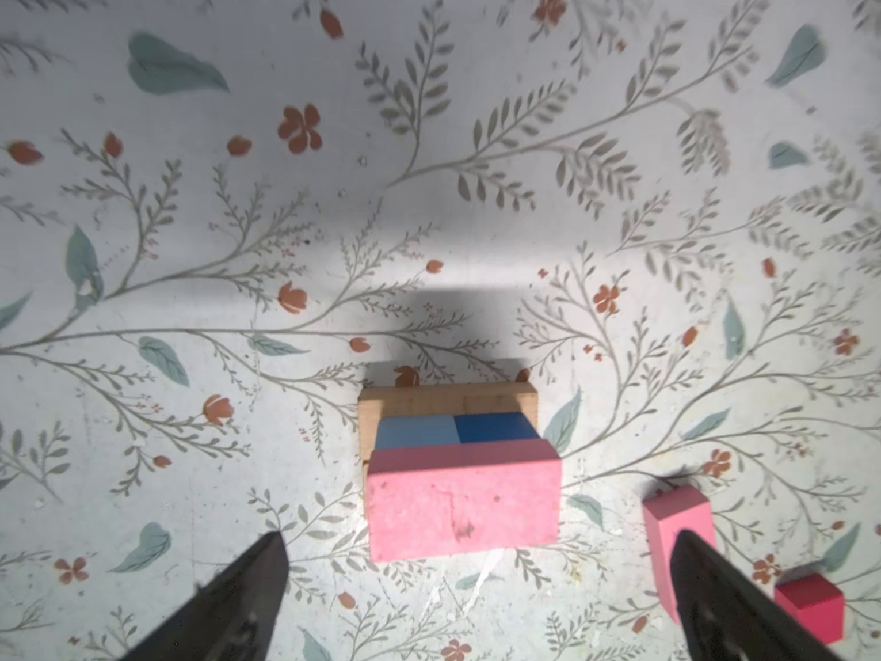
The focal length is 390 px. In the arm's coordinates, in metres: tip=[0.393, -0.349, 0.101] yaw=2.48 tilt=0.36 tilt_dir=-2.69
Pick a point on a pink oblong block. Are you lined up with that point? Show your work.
Pink oblong block: pixel (475, 496)
Spot straight below the gripper: (460, 494)
Offset right in the image ≈ 0.005 m
Offset up in the image ≈ -0.001 m
Image right, in the arm's axes = (cos(yaw), sin(yaw)) = (cos(2.48), sin(2.48)) = (-0.789, 0.614)
Image up, in the arm's axes = (-sin(yaw), cos(yaw)) = (-0.614, -0.789)
Move = offset right · image right + offset up · image up = 0.005 · (-0.789, 0.614) + (-0.001) · (-0.614, -0.789) = (-0.003, 0.004) m
Target = tip + move = (0.393, -0.349) + (-0.003, 0.004) = (0.390, -0.345) m
Length of the move = √((-0.003)² + 0.004²) = 0.005 m
Lined up (within 0.02 m)? 0.005 < 0.02, so yes
